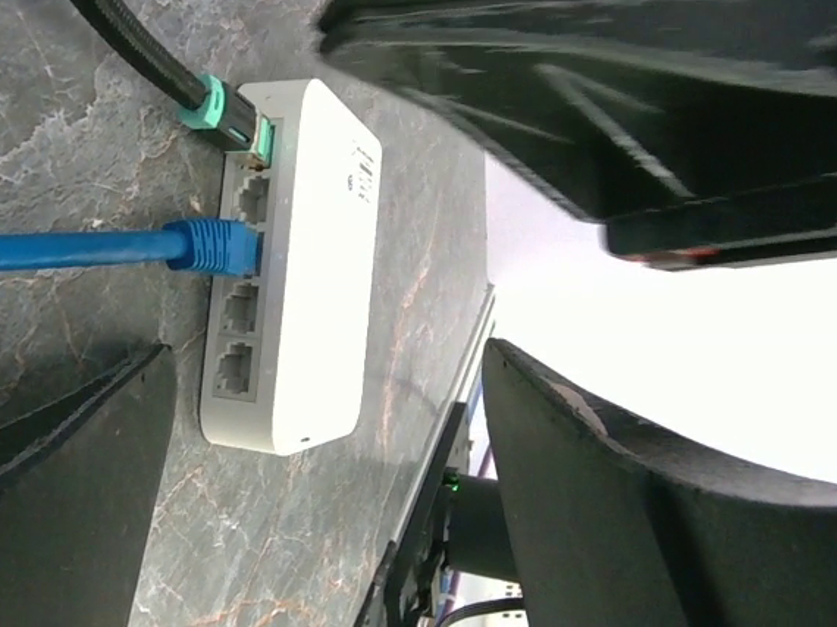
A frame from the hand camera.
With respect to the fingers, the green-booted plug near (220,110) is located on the left.
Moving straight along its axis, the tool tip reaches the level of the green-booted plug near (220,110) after 0.039 meters.
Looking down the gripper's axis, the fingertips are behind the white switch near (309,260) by 0.033 meters.
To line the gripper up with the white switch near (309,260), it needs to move 0.004 meters left.
